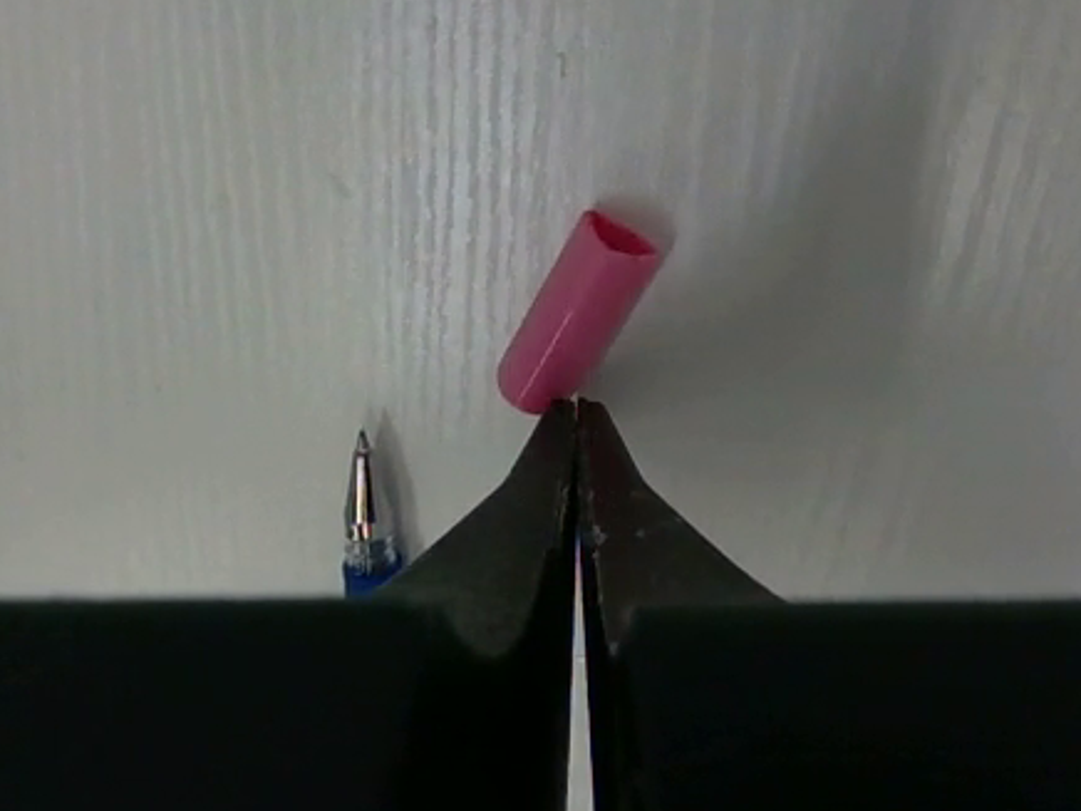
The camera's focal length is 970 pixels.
### What is the length of the pink cap at its widest or tallest, whichever is longer?
Maybe 0.033 m.

### Which lies at a shorter distance from the camera: the blue pen or the pink cap?
The pink cap is nearer the lens.

### Measure the width of the pink cap from the image.
About 0.014 m across.

